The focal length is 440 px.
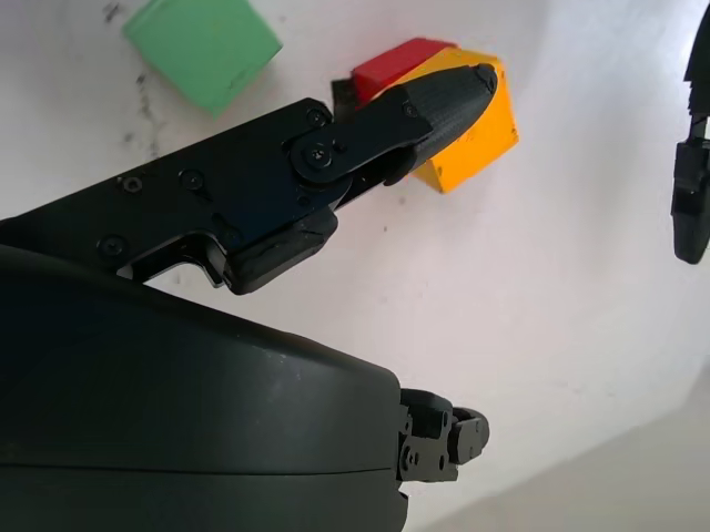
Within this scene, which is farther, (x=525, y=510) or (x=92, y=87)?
(x=525, y=510)

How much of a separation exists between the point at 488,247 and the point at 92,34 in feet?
1.039

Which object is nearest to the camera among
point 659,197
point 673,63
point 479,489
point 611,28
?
point 611,28

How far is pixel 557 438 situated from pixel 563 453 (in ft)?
0.201

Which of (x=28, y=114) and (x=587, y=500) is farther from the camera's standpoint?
(x=587, y=500)

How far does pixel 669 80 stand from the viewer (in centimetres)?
37.4

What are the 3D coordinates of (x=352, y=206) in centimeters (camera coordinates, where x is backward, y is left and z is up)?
(-31.1, 0.9, 4.3)

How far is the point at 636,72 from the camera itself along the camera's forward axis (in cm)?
35.5

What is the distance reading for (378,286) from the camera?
35.9cm

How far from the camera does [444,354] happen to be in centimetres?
43.9

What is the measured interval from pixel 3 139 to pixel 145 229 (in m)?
0.203

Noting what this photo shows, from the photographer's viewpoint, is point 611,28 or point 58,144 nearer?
point 58,144

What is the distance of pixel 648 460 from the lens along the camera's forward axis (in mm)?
724

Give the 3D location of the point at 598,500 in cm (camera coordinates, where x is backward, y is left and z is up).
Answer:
(-67.3, -36.5, -36.4)

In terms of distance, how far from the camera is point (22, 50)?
0.198 metres

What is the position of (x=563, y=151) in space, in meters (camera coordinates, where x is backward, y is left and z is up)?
(-0.367, -0.168, 0.098)

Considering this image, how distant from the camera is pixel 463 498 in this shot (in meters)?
0.619

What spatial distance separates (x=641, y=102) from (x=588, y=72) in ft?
0.254

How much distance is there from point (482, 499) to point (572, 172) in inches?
20.11

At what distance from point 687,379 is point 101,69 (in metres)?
0.927

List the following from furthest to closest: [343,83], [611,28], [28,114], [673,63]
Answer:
1. [673,63]
2. [611,28]
3. [343,83]
4. [28,114]

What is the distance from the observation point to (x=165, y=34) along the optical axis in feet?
0.578

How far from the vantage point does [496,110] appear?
0.207 meters
